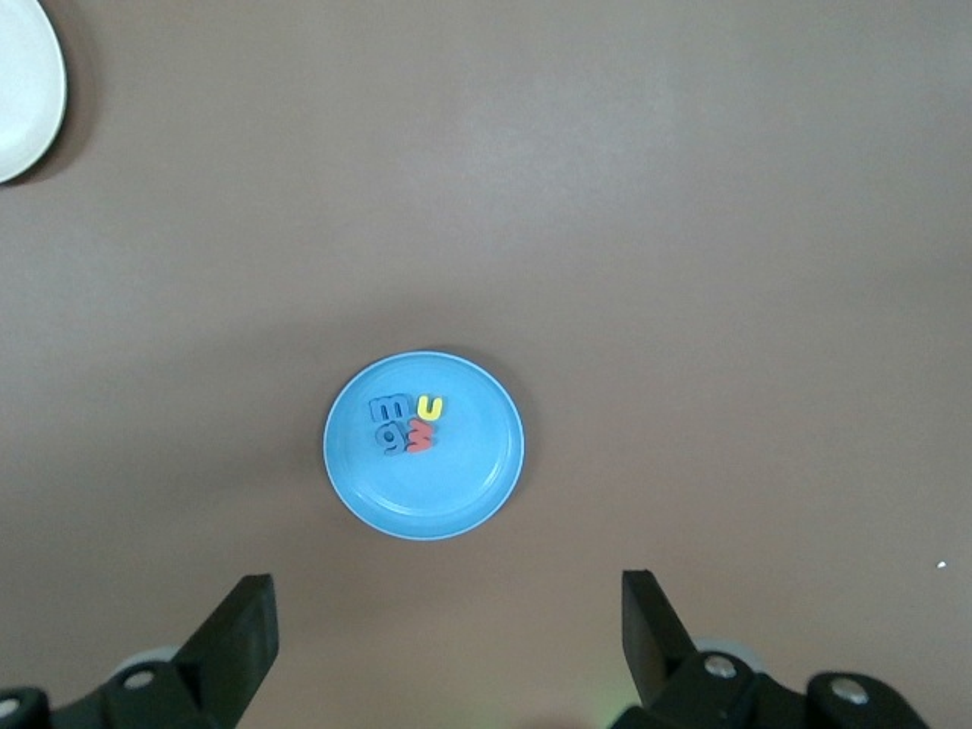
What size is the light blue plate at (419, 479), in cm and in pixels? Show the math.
Physical size: about 19.6 cm
Opposite edges: (324, 445), (523, 445)
Size in pixels = 523 - 324 = 199 px
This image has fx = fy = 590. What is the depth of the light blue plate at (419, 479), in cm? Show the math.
Distance from the camera = focal length * physical size / size in pixels = 590 * 19.6 / 199 = 58.1 cm
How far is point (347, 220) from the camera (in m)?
0.55
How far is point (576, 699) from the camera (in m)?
0.69
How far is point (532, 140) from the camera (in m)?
0.54
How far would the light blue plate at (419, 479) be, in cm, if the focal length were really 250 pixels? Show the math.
Distance from the camera = focal length * physical size / size in pixels = 250 * 19.6 / 199 = 24.6 cm
